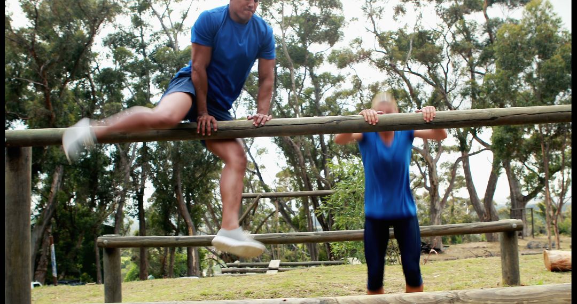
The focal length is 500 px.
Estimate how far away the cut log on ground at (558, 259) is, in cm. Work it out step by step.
Edges: (543, 259), (571, 259)
Actual size ≈ 35.2 cm
Apparent size = 571 - 543 = 28 px
Distance from the camera = focal length × actual size / apparent size = 500 × 35.2 / 28 = 628.6 cm
